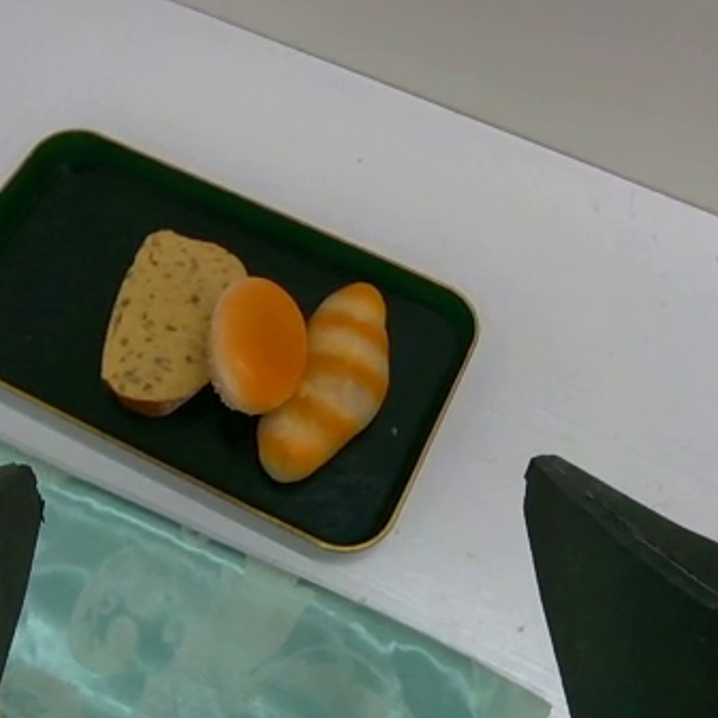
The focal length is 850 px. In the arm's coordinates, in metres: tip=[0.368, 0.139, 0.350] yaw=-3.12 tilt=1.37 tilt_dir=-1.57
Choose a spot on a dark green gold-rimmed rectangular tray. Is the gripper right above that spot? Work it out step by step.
Dark green gold-rimmed rectangular tray: at (18, 300)
Going straight down, the gripper lands at: (269, 708)
Error right in the picture ≈ -0.160 m
Error up in the picture ≈ 0.238 m
Picture right, in the arm's axes = (cos(yaw), sin(yaw)) = (cos(-3.12), sin(-3.12)) = (-1.000, -0.022)
Picture up, in the arm's axes = (-sin(yaw), cos(yaw)) = (0.022, -1.000)
Move = error right × picture right + error up × picture up = -0.160 × (-1.000, -0.022) + 0.238 × (0.022, -1.000) = (0.165, -0.234) m
Target = tip + move = (0.368, 0.139) + (0.165, -0.234) = (0.533, -0.095) m
Distance to move = √(0.165² + (-0.234)²) = 0.286 m
Lined up (within 0.02 m)? 0.286 ≥ 0.02, so no
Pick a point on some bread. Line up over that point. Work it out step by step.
Bread: at (157, 368)
Going straight down, the gripper lands at: (269, 708)
Error right in the picture ≈ -0.066 m
Error up in the picture ≈ 0.178 m
Picture right, in the arm's axes = (cos(yaw), sin(yaw)) = (cos(-3.12), sin(-3.12)) = (-1.000, -0.022)
Picture up, in the arm's axes = (-sin(yaw), cos(yaw)) = (0.022, -1.000)
Move = error right × picture right + error up × picture up = -0.066 × (-1.000, -0.022) + 0.178 × (0.022, -1.000) = (0.070, -0.177) m
Target = tip + move = (0.368, 0.139) + (0.070, -0.177) = (0.438, -0.038) m
Distance to move = √(0.070² + (-0.177)²) = 0.190 m
Lined up before moving (within 0.02 m)? 0.190 ≥ 0.02, so no
